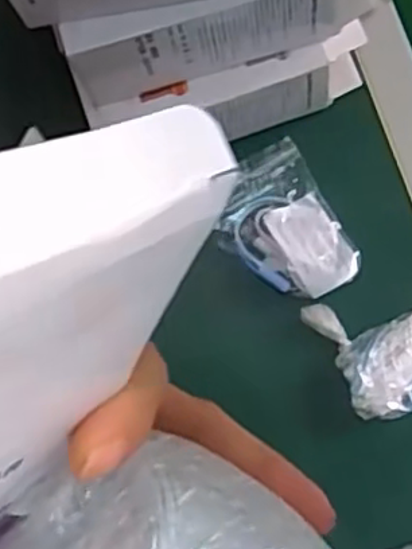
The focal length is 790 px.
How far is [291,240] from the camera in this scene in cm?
54.8

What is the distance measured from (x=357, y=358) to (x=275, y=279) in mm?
78

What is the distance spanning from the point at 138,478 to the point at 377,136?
42.6 cm

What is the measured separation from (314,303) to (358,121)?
0.143 m

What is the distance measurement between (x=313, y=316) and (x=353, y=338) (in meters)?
0.032

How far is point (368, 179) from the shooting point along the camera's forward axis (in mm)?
569

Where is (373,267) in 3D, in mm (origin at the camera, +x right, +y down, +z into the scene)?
(118, -5, 550)

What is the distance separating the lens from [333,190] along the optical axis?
565 millimetres

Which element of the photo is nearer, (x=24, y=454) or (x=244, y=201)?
(x=24, y=454)

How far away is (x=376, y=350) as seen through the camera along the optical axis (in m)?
0.524

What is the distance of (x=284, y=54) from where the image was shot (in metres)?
0.512

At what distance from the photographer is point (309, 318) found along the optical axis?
0.546 m

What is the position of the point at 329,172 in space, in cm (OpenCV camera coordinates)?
(9.0, -7.4, 56.8)

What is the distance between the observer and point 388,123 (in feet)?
1.868

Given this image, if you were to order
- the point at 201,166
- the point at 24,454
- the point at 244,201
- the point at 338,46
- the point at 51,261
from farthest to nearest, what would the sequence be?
1. the point at 244,201
2. the point at 338,46
3. the point at 24,454
4. the point at 201,166
5. the point at 51,261

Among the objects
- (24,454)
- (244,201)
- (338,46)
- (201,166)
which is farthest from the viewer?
(244,201)

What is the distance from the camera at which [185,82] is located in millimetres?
518

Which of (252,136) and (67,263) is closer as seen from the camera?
(67,263)

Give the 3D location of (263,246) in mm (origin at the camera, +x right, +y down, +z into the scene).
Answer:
(41, -20, 560)

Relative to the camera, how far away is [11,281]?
0.126 metres

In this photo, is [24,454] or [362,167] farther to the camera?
[362,167]

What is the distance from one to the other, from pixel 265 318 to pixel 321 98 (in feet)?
0.538

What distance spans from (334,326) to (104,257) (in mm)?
411
